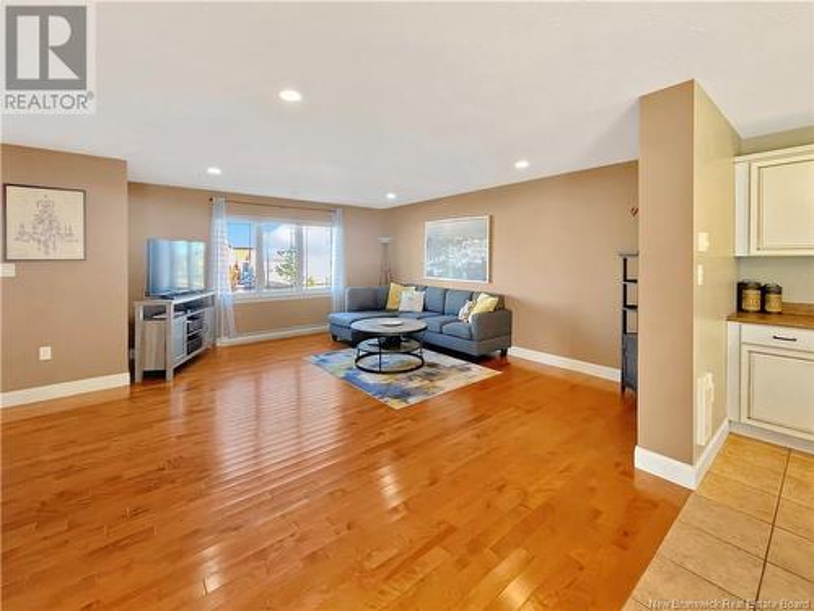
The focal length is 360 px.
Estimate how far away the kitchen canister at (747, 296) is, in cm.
293.9
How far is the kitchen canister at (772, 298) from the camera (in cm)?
283.2
